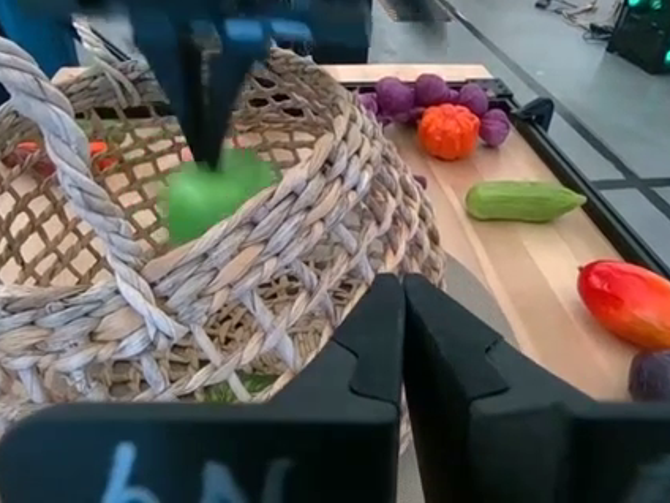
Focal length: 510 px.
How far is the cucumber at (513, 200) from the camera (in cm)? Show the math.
Real span ≈ 13.3 cm
Opposite edges: (465, 198), (582, 204)
Apparent span = √((582 - 465)² + (204 - 198)²) = 117 px
Distance from the camera = focal length × real span / apparent span = 510 × 13.3 / 117 = 58.0 cm
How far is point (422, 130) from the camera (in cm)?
68.0
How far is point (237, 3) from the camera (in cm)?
24.7
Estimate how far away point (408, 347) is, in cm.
8.9
